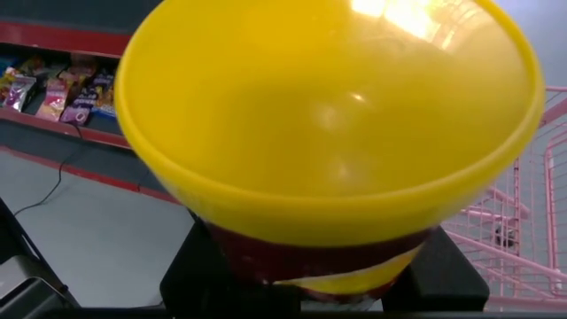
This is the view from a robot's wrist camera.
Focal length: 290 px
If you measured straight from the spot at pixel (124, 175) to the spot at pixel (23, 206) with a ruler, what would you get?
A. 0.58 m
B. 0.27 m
A

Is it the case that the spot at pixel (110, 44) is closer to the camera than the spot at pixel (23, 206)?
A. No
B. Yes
B

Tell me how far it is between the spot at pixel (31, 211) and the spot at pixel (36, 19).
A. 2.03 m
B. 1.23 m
B

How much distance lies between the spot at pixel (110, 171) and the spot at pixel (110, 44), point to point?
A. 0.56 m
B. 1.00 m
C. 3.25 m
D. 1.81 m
B

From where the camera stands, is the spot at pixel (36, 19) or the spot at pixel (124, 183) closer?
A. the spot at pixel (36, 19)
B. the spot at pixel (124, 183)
A

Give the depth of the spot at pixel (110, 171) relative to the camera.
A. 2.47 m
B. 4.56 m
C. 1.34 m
C

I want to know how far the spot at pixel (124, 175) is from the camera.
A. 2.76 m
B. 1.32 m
B

